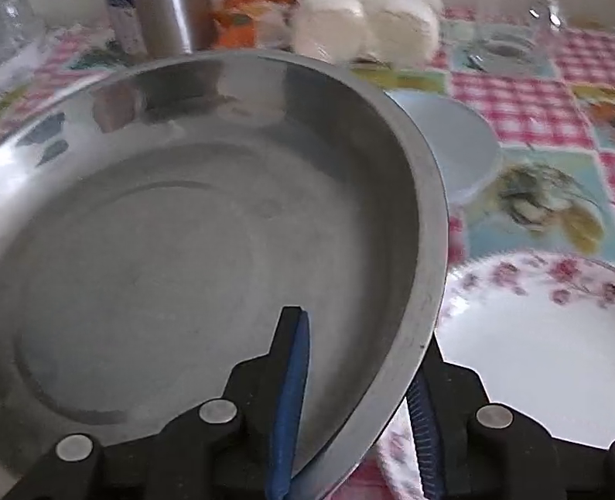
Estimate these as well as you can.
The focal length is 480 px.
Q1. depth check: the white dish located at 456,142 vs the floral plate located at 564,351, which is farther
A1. white dish

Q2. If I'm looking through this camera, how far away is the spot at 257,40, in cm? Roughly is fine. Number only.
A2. 47

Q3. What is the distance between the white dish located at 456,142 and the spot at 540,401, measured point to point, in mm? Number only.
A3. 176

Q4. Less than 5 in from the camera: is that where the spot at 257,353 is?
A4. No.

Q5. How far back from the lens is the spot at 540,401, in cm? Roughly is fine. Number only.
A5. 22

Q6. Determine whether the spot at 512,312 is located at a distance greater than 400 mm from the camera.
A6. No.

